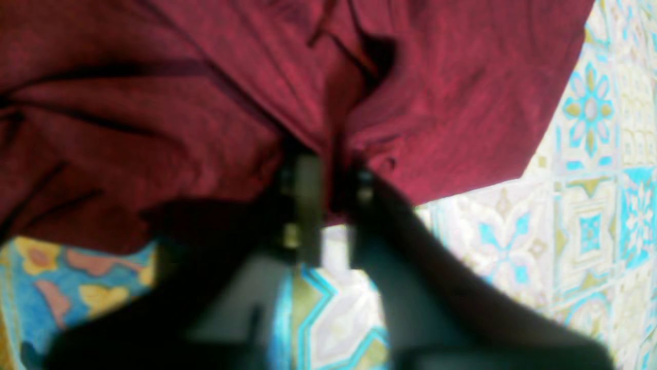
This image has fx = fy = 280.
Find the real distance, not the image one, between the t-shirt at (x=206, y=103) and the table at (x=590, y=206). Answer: Approximately 25cm
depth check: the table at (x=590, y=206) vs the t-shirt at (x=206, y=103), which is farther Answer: The table
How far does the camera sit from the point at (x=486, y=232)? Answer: Approximately 15cm
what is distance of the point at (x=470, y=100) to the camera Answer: Approximately 13cm
